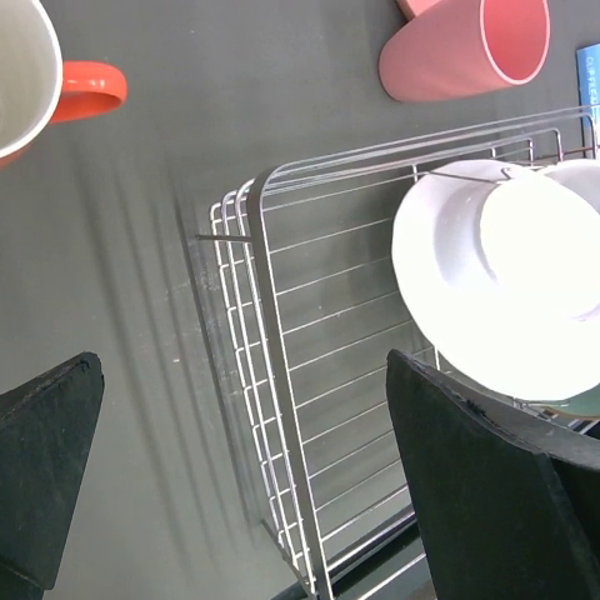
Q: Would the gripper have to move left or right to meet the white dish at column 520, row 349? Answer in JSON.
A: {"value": "right"}
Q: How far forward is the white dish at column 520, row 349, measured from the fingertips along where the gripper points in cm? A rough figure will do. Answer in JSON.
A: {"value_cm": 12}
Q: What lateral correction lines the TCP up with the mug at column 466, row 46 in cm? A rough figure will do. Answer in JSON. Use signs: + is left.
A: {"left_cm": -15}
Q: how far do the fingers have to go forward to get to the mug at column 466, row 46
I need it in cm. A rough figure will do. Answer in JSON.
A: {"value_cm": 26}
